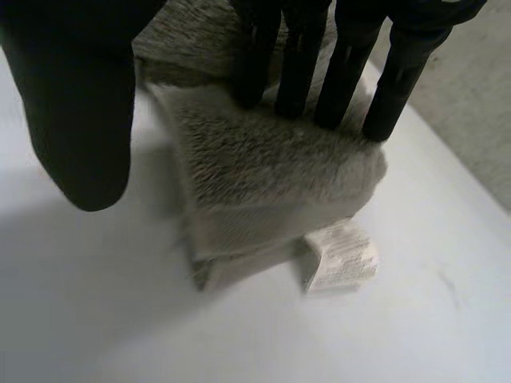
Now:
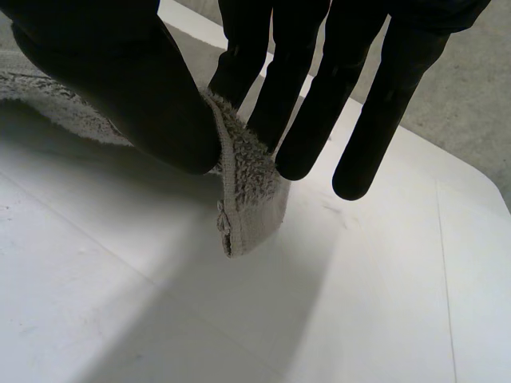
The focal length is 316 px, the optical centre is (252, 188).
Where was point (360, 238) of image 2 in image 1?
[470, 324]
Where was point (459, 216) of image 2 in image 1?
out of view
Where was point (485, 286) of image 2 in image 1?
out of view
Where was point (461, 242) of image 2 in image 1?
out of view
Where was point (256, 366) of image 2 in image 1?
out of view
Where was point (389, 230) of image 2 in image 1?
[494, 323]
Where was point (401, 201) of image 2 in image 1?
[502, 291]
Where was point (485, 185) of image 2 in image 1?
out of view
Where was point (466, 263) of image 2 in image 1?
out of view
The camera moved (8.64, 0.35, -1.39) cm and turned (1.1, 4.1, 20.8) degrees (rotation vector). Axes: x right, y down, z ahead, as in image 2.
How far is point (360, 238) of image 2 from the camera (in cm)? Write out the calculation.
In image 1: (470, 324)
Lens distortion: small
Corrected for the turn = (470, 324) rotated by (-1.1, -4.1, -20.8) degrees = (473, 245)
Parallax in x = 473 - 360 = 113 px
Pixels from centre = 473 - 252 = 221 px
Depth = (focal length · move right - pixels from centre · move ahead) / parallax = (316 · 8.64 - 221 · (-1.39)) / 113 = (2730.24 - (-307.19)) / 113 = 3037.43 / 113 = 26.9 cm
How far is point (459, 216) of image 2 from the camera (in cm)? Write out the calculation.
In image 1: out of view, so can't triangulate
Depth by eye ≈ 37.7 cm
